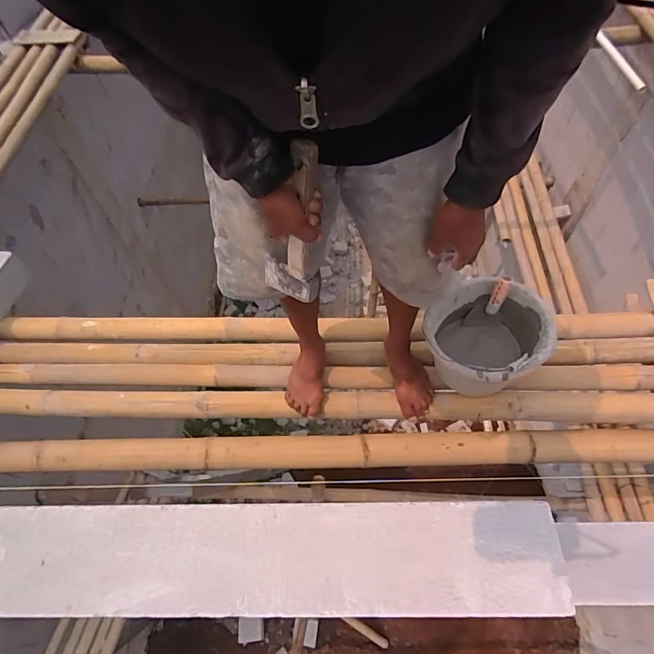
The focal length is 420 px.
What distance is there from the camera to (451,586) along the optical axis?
401 millimetres

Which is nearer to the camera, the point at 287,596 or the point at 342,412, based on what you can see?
the point at 287,596

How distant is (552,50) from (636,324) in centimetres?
102.5

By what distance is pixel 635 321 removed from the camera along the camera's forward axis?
116.0cm

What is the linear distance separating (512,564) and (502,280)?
0.685 meters

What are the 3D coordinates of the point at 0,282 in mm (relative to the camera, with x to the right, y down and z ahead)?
(-940, -128, 1223)

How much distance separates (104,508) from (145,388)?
71.2 cm

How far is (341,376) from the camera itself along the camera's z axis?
1098 millimetres

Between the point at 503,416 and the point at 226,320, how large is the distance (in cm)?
76.7

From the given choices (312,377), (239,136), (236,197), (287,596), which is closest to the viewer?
(287,596)

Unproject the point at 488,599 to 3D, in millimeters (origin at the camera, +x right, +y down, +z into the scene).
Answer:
(149, 252, 394)

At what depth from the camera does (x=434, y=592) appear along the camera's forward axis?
399 mm

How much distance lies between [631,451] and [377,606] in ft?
3.296

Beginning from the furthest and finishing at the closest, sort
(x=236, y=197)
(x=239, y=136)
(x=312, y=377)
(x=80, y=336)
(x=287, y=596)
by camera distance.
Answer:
1. (x=80, y=336)
2. (x=312, y=377)
3. (x=236, y=197)
4. (x=239, y=136)
5. (x=287, y=596)

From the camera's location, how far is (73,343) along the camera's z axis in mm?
1187

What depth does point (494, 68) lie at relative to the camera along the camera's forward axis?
1.406ft

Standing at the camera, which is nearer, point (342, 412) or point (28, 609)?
point (28, 609)

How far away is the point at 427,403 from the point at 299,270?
57.7 centimetres

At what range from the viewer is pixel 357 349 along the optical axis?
1.144 meters

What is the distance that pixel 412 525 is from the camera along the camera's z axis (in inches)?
16.93

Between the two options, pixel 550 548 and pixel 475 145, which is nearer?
pixel 550 548

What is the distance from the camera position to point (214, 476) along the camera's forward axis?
2424 millimetres

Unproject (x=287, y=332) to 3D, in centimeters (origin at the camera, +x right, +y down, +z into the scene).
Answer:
(-10.9, 1.5, 115.9)
